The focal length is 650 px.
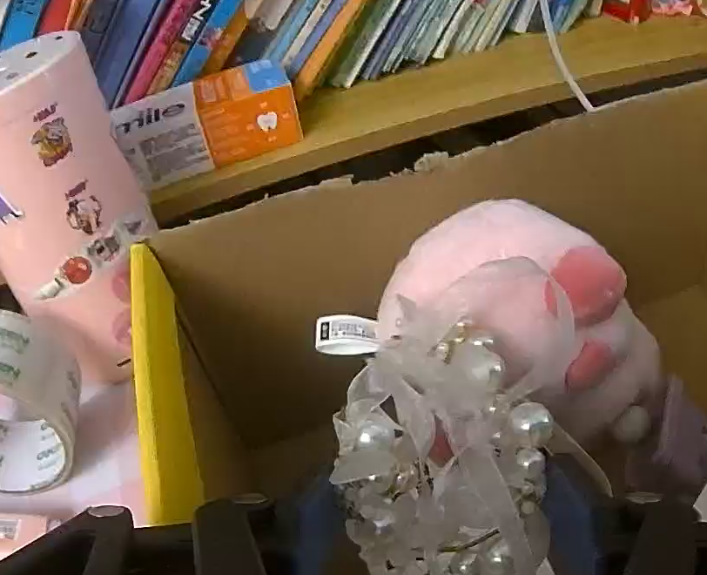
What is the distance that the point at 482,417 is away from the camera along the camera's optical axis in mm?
140

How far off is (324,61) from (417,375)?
30.5cm

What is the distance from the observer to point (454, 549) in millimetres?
128

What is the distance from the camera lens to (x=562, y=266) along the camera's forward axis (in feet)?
0.574

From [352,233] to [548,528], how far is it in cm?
12.2

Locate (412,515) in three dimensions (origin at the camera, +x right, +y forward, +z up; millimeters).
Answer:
(12, 131, -48)

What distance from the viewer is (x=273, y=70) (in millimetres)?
387

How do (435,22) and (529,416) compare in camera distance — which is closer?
(529,416)

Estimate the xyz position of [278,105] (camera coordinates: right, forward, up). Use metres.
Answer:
(-0.046, 0.374, 0.107)

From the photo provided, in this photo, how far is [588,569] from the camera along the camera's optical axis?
0.093 m

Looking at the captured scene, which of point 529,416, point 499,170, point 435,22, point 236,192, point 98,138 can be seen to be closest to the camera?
point 529,416

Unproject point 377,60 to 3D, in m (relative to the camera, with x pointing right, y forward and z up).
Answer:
(0.013, 0.427, 0.155)

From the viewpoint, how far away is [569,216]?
240 mm

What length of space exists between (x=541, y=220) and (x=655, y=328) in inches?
5.19

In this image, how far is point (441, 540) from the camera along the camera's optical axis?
5.05 inches

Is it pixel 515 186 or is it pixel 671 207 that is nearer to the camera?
pixel 515 186

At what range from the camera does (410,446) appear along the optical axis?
137 mm

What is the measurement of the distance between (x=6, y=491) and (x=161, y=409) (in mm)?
192

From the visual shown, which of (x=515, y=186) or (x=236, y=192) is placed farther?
(x=236, y=192)

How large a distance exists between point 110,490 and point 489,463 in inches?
8.21

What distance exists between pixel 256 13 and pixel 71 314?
0.740 ft

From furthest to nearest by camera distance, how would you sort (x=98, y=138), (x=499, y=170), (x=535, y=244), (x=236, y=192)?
(x=236, y=192)
(x=98, y=138)
(x=499, y=170)
(x=535, y=244)

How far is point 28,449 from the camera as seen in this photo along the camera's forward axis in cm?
29.8
